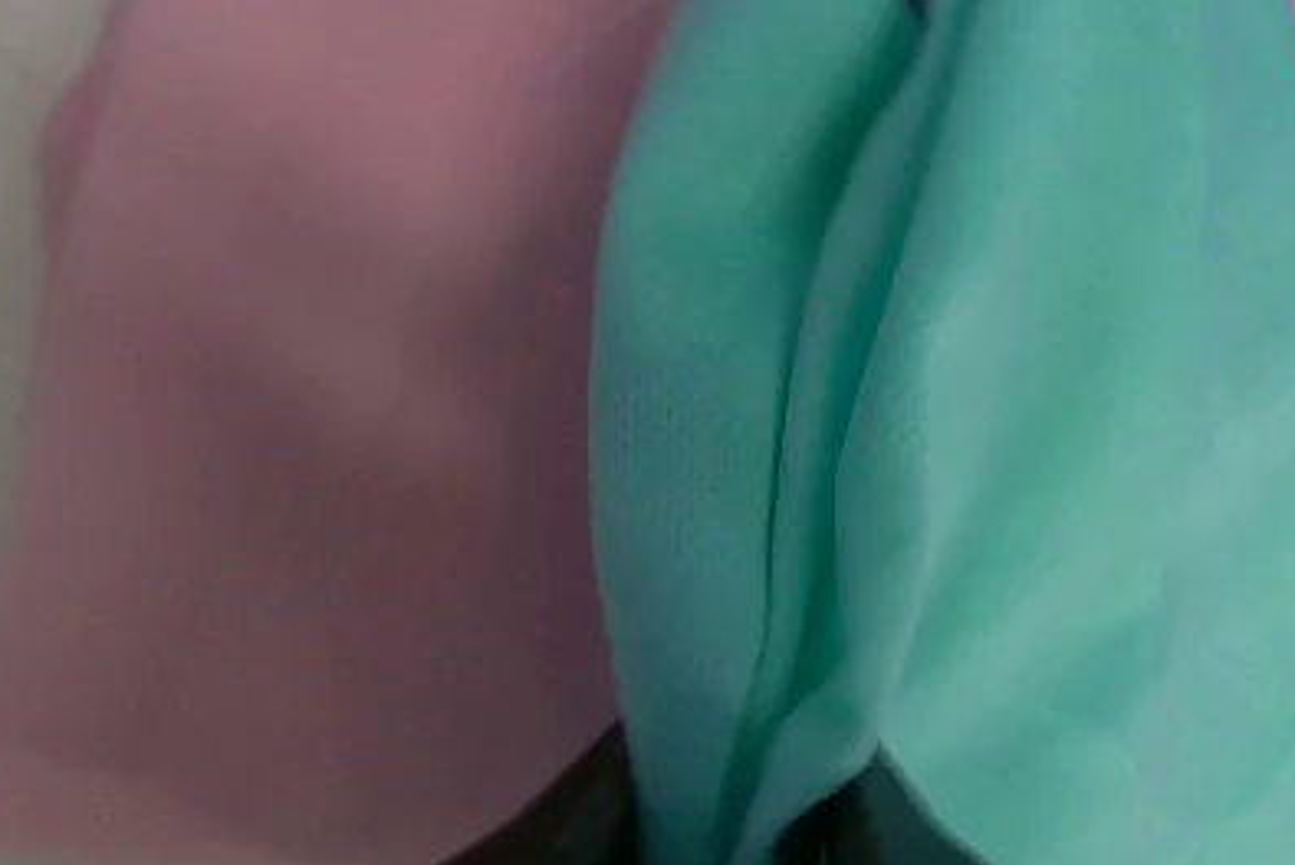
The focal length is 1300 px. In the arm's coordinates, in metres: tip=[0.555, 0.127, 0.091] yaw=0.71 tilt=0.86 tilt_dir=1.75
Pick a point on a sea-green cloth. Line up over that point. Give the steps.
Sea-green cloth: pixel (1056, 465)
Spot straight below the gripper: (565, 643)
Offset right in the picture ~ 0.062 m
Offset up in the picture ~ 0.028 m
Picture right, in the arm's axes = (cos(yaw), sin(yaw)) = (cos(0.71), sin(0.71)) = (0.758, 0.652)
Picture up, in the arm's axes = (-sin(yaw), cos(yaw)) = (-0.652, 0.758)
Move = offset right * picture right + offset up * picture up = 0.062 * (0.758, 0.652) + 0.028 * (-0.652, 0.758) = (0.029, 0.062) m
Goal = tip + move = (0.555, 0.127) + (0.029, 0.062) = (0.584, 0.189) m
Length of the move = sqrt(0.029**2 + 0.062**2) = 0.068 m
Lined up to begin with (within 0.02 m)? 0.068 >= 0.02, so no
